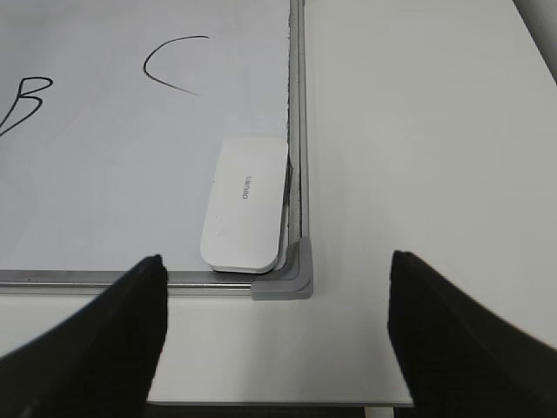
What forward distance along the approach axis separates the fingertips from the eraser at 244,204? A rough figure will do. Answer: About 20 centimetres.
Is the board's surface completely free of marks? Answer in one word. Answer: No
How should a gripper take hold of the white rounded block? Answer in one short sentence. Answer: Grip it gently by its two long sides and lift it straight up.
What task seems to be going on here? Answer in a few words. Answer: Wiping a whiteboard clean
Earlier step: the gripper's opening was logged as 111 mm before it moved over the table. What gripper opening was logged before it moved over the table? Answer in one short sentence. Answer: The logged gripper opening was 111 mm.
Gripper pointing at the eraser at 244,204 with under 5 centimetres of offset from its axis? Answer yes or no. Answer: No.
